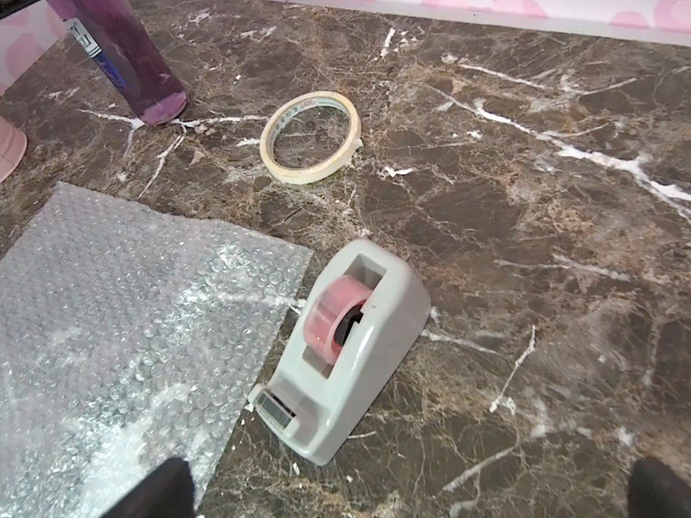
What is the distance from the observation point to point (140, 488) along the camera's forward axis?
0.091 m

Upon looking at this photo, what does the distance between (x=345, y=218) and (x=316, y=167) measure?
0.166 ft

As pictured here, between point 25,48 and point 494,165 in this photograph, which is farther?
point 25,48

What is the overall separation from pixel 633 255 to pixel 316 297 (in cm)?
20.0

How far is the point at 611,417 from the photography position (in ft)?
0.760

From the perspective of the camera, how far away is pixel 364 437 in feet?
0.903

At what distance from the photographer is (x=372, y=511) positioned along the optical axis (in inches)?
10.12

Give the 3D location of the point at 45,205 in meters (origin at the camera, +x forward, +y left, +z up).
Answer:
(0.478, 0.287, 0.051)

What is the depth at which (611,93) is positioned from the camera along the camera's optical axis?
318 millimetres

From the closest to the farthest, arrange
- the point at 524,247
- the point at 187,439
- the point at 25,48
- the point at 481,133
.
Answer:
the point at 524,247 < the point at 187,439 < the point at 481,133 < the point at 25,48

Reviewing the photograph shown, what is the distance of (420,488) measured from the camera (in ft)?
0.828

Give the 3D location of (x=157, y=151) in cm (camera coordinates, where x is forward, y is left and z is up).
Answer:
(46.5, 18.0, 10.0)

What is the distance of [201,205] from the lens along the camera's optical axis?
413 mm

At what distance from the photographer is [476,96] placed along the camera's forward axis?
36.0 cm

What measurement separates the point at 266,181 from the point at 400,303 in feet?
0.641

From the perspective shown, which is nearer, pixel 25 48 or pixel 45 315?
pixel 45 315

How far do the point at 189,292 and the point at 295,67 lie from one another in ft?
0.773

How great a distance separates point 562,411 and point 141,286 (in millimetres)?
325

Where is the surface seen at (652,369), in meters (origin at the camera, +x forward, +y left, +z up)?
(0.233, -0.173, -0.058)

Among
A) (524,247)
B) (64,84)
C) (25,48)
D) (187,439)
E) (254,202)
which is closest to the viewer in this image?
(524,247)

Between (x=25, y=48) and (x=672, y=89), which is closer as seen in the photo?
(x=672, y=89)

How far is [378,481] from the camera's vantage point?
0.262 metres

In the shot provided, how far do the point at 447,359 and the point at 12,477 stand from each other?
307 millimetres
